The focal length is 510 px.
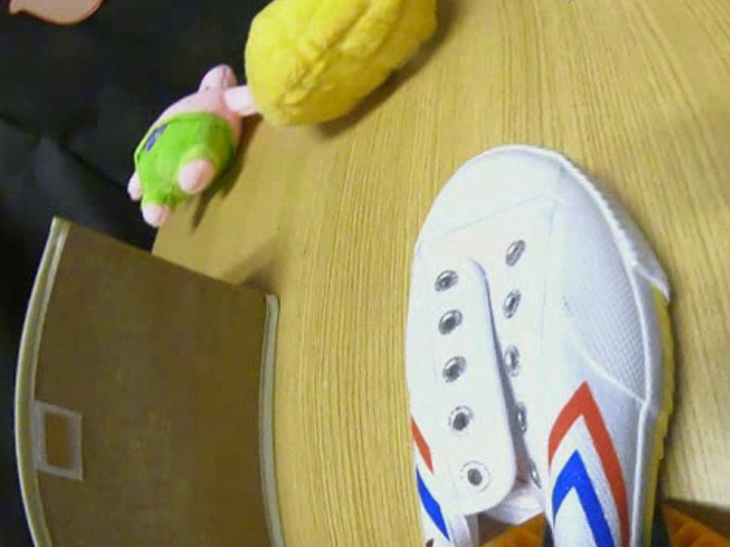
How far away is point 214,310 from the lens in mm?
345

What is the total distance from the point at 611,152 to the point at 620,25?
0.100m

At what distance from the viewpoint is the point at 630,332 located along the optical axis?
129mm

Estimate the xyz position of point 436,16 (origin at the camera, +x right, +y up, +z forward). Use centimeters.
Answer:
(3.2, 23.6, 36.7)

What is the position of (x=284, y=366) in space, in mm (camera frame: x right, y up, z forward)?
(-59, -69, 347)

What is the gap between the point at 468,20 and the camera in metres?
0.329

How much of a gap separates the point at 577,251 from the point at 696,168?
0.076 m

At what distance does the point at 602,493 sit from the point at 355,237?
0.242 metres

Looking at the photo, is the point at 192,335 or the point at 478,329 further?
the point at 192,335

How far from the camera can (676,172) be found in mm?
171

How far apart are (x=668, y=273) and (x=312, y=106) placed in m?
0.285

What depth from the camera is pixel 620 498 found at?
0.109m

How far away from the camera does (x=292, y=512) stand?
30.2cm

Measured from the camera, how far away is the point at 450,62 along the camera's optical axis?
319 mm

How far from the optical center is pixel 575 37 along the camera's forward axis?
24.2cm

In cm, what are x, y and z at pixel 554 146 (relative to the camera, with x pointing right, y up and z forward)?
(8.6, 7.1, 22.5)

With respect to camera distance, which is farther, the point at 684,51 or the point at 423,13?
the point at 423,13

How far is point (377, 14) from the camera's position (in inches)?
12.33

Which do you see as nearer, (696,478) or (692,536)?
(692,536)

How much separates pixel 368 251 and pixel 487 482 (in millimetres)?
189

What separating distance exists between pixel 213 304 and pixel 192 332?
2.8 cm

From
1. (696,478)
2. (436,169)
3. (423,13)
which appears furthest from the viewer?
(423,13)

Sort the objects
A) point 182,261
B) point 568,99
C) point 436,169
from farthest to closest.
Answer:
point 182,261
point 436,169
point 568,99
